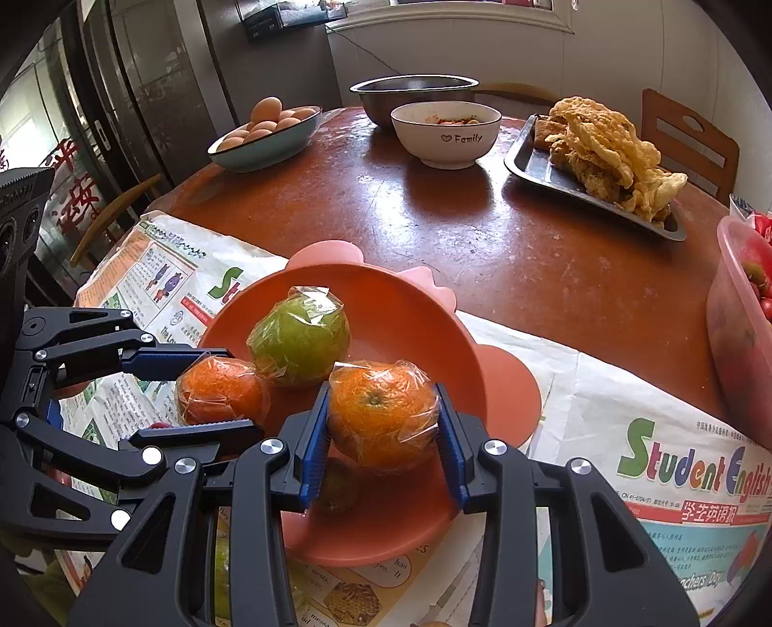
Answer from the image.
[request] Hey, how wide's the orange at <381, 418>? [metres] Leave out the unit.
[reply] 0.036
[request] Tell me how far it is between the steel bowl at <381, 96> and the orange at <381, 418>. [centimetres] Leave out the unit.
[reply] 37.5
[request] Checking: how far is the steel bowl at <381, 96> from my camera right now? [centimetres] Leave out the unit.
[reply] 29.8
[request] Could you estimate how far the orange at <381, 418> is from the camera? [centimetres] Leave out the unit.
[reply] 8.7
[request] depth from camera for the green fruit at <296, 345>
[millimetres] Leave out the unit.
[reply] 121
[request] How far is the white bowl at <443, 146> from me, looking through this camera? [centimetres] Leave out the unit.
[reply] 23.3
